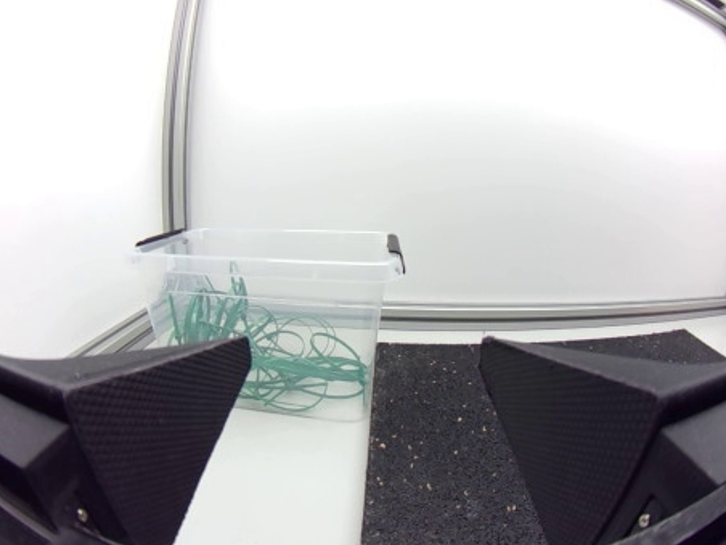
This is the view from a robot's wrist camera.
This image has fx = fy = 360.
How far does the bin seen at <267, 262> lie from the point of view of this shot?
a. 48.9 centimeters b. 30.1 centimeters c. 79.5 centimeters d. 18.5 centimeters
b
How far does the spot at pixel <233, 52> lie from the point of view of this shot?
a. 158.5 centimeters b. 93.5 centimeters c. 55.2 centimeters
c
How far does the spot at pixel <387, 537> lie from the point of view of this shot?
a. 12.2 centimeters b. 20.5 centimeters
b
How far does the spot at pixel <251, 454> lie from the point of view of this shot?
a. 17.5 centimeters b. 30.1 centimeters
b
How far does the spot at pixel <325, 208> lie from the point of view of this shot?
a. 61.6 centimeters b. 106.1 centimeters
a
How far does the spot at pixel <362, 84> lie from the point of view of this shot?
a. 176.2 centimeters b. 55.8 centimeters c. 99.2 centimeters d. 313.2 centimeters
b
